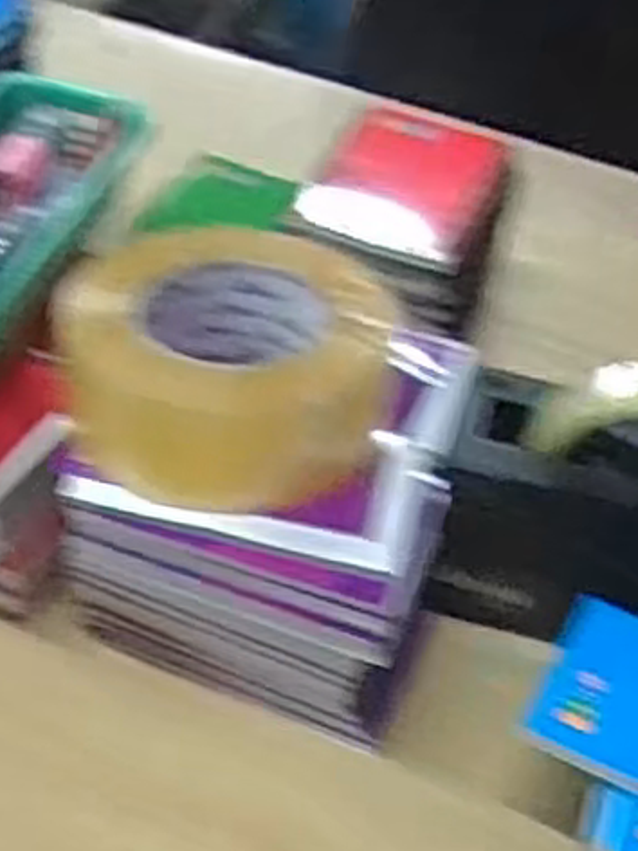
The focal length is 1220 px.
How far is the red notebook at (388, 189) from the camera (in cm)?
65.2
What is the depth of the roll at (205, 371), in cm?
49.0
